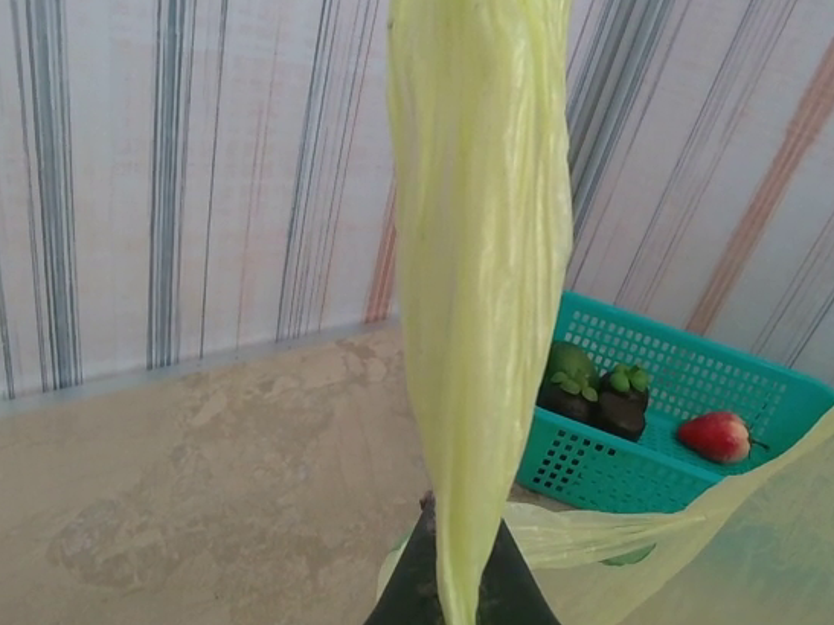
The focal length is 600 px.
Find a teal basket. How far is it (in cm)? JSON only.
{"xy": [580, 465], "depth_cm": 49.5}
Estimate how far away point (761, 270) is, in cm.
72.0
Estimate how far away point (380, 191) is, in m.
0.666
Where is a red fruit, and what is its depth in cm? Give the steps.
Location: (718, 435)
Edge pixels: (698, 416), (737, 460)
Span in pixels = sqrt((737 - 698)**2 + (460 - 416)**2) = 59 px
Actual span ~ 6.0 cm
Depth = focal length * actual span / span in pixels = 600 * 6.0 / 59 = 61.0 cm
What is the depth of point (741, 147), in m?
0.715
